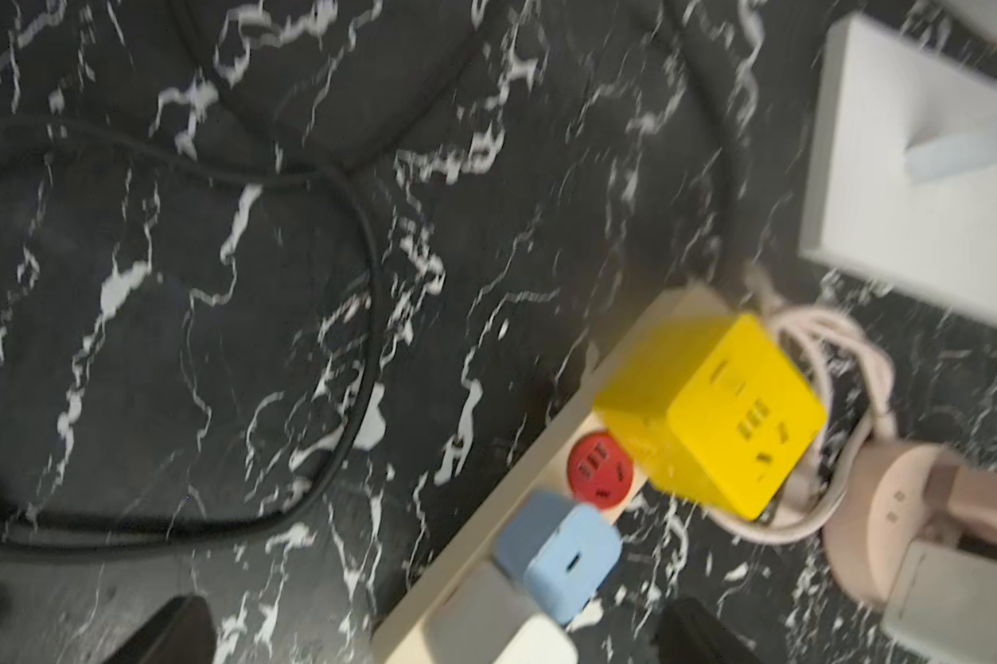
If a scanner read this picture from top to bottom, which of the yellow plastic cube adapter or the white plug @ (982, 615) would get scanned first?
the yellow plastic cube adapter

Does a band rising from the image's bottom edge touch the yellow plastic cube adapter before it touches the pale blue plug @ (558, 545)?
no

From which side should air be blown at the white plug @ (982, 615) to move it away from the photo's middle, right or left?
left

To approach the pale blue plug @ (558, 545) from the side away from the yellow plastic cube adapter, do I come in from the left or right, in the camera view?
left

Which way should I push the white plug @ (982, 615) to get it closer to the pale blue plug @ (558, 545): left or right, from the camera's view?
left

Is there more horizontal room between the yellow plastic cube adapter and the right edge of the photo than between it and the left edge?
no

